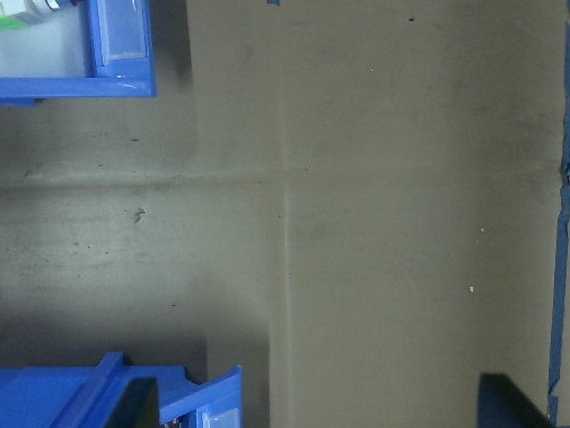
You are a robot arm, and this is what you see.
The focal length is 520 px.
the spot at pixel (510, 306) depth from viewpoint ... 45.0 centimetres
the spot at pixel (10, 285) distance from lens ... 43.5 centimetres
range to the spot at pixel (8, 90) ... 30.5 centimetres
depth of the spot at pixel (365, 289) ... 44.4 centimetres
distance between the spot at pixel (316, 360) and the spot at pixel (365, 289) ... 7.5 centimetres
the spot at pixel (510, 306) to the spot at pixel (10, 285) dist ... 42.3 centimetres
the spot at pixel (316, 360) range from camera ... 45.4 centimetres
